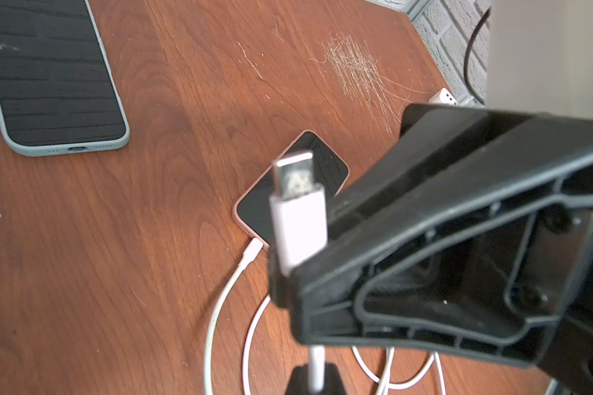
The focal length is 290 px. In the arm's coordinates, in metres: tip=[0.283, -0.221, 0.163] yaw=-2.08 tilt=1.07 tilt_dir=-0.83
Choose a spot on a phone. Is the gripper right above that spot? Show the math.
Phone: pixel (61, 113)
Spot straight below the gripper: (215, 376)
Gap right in the image ≈ -0.143 m
Gap up in the image ≈ 0.160 m
Image right, in the arm's axes = (cos(yaw), sin(yaw)) = (cos(-2.08), sin(-2.08)) = (-0.487, -0.873)
Image up, in the arm's axes = (-sin(yaw), cos(yaw)) = (0.873, -0.487)
Move = gap right × image right + gap up × image up = -0.143 × (-0.487, -0.873) + 0.160 × (0.873, -0.487) = (0.209, 0.047) m
Goal = tip + move = (0.283, -0.221) + (0.209, 0.047) = (0.492, -0.174) m
Distance to move = √(0.209² + 0.047²) = 0.214 m
Lined up (within 0.02 m)? 0.214 ≥ 0.02, so no
